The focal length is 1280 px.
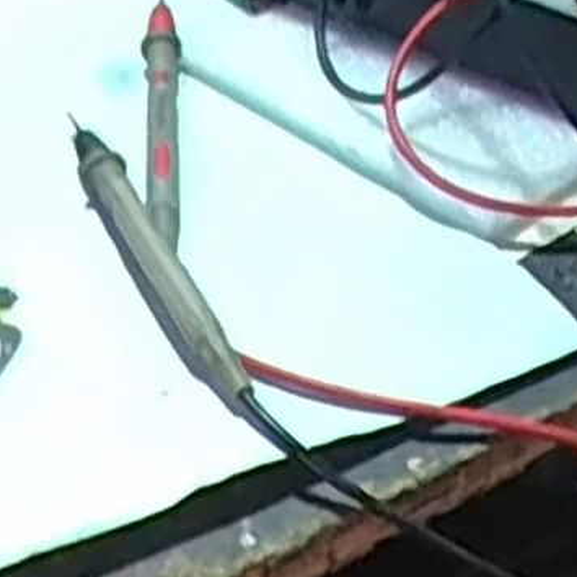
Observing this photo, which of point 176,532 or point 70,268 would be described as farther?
point 70,268

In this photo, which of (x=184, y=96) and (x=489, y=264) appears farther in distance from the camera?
(x=184, y=96)

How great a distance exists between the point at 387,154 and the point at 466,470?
4.20 inches

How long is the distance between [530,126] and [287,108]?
0.254 feet

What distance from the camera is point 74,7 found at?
461 millimetres

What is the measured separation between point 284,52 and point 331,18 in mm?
19

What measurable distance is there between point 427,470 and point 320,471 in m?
0.029

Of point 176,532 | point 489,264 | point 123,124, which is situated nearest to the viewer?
point 176,532

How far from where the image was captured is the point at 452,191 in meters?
0.371

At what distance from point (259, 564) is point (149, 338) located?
0.253 feet

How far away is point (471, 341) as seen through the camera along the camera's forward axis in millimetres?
381

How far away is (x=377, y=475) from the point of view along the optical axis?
0.312 metres

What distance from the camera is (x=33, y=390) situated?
0.336m

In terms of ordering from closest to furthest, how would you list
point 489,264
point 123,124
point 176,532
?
point 176,532, point 489,264, point 123,124

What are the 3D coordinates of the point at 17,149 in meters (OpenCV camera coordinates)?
(-0.084, -0.043, 0.410)

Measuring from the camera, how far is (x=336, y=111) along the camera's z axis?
401 millimetres

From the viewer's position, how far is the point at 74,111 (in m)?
0.416

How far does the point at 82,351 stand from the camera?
34.7 cm

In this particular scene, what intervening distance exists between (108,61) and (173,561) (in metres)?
0.197

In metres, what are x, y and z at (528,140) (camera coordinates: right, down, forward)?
(0.072, -0.044, 0.390)

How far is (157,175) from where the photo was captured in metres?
0.389

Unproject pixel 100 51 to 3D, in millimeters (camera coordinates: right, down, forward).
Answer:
(-62, -78, 438)

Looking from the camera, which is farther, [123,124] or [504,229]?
[123,124]
